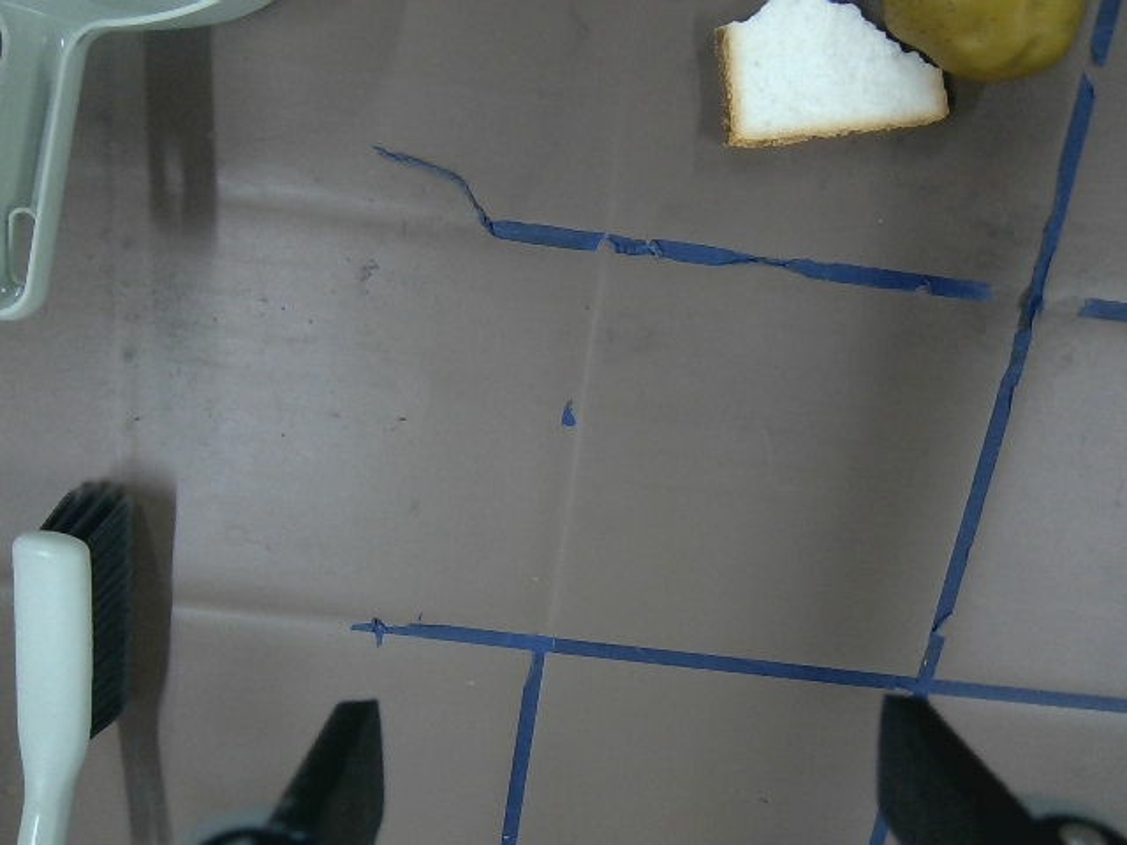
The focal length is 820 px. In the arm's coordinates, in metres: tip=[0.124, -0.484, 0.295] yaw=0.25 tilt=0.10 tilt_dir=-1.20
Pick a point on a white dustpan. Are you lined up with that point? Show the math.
White dustpan: at (44, 34)
Where the gripper would land: (583, 415)
Offset right in the image ≈ -0.232 m
Offset up in the image ≈ 0.187 m
Image right, in the arm's axes = (cos(yaw), sin(yaw)) = (cos(0.25), sin(0.25)) = (0.969, 0.247)
Image up, in the arm's axes = (-sin(yaw), cos(yaw)) = (-0.247, 0.969)
Move = offset right · image right + offset up · image up = -0.232 · (0.969, 0.247) + 0.187 · (-0.247, 0.969) = (-0.271, 0.124) m
New position = tip + move = (0.124, -0.484) + (-0.271, 0.124) = (-0.147, -0.360) m
Length of the move = √((-0.271)² + 0.124²) = 0.298 m
Lined up (within 0.02 m)? 0.298 ≥ 0.02, so no
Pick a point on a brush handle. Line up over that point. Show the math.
Brush handle: at (48, 562)
Where the gripper would land: (583, 415)
Offset right in the image ≈ -0.273 m
Offset up in the image ≈ -0.058 m
Image right, in the arm's axes = (cos(yaw), sin(yaw)) = (cos(0.25), sin(0.25)) = (0.969, 0.247)
Image up, in the arm's axes = (-sin(yaw), cos(yaw)) = (-0.247, 0.969)
Move = offset right · image right + offset up · image up = -0.273 · (0.969, 0.247) + (-0.058) · (-0.247, 0.969) = (-0.250, -0.124) m
New position = tip + move = (0.124, -0.484) + (-0.250, -0.124) = (-0.126, -0.608) m
Length of the move = √((-0.250)² + (-0.124)²) = 0.279 m
Lined up before moving (within 0.02 m)? 0.279 ≥ 0.02, so no
